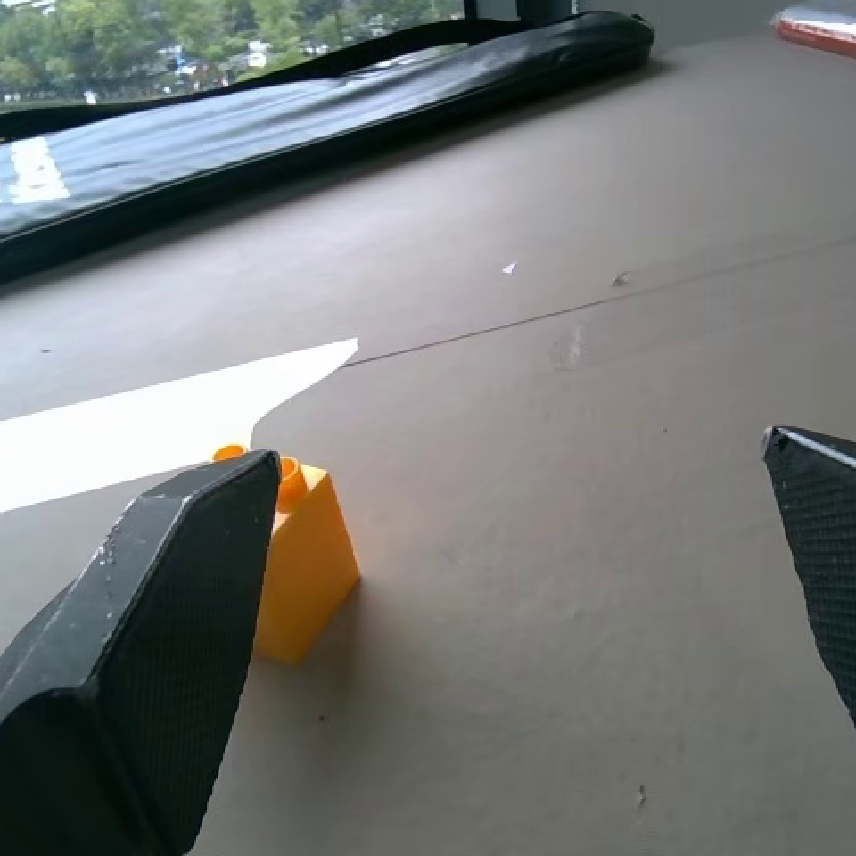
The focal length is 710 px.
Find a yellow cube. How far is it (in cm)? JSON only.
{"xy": [305, 551], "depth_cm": 15.8}
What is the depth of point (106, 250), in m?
0.447
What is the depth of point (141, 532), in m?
0.070
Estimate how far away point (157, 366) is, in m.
0.301
